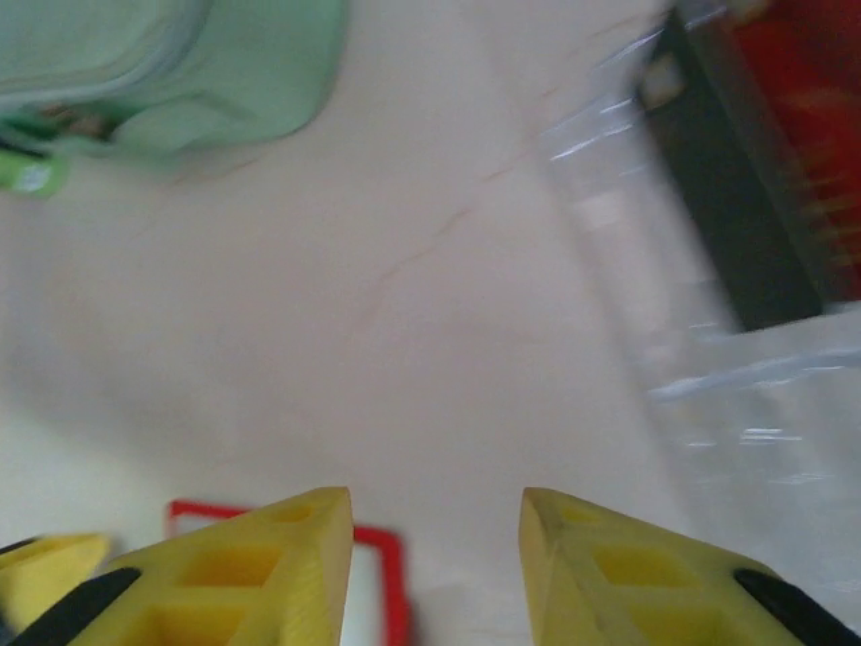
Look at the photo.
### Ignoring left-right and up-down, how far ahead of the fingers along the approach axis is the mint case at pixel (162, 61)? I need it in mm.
150 mm

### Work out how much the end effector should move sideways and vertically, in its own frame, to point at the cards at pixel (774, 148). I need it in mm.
79 mm to the right and 54 mm up

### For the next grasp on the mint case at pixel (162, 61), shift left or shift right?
left

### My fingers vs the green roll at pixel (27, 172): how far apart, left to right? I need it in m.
0.270 m to the left

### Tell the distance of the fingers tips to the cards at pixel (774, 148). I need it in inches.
4.4 in

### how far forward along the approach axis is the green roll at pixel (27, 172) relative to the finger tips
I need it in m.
0.284 m

